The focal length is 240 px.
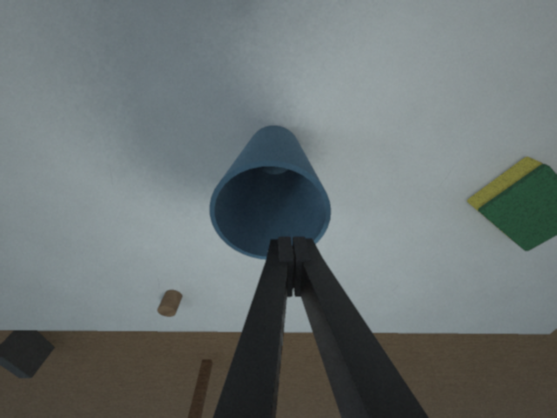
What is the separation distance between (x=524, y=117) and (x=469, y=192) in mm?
77

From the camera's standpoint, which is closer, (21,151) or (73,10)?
(73,10)

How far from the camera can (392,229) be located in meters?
0.280

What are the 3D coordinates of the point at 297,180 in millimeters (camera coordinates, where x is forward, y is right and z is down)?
(207, 16, -25)

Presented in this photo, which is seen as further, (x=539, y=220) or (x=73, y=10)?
(x=539, y=220)

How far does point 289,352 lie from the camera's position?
2.216 m

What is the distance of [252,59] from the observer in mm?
185

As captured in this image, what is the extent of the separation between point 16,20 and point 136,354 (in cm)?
285.0

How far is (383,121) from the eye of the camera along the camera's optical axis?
21.1cm

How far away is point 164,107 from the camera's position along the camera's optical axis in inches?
8.07

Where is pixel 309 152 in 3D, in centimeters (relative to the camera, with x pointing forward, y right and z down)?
(22.7, 3.0, -5.4)

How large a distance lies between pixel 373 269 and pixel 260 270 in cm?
15.4

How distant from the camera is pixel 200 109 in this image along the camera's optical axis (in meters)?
0.206

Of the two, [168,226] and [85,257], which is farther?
[85,257]

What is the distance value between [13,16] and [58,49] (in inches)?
1.18

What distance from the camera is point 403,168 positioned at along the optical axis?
0.774 feet

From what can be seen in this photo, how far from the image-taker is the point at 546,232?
0.251m
